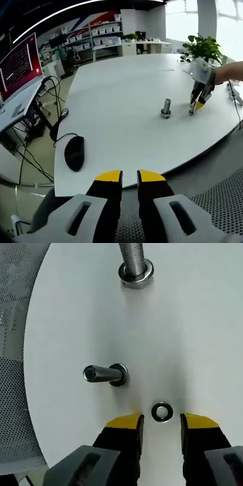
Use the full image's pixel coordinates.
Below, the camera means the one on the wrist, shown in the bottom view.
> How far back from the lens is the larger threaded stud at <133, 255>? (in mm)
96 mm from the camera.
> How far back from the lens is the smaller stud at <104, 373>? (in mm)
88 mm from the camera.
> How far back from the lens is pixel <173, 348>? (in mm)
127 mm from the camera.
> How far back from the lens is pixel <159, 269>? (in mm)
136 mm from the camera.
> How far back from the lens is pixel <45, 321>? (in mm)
170 mm from the camera.
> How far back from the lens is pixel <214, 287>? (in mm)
119 mm from the camera.
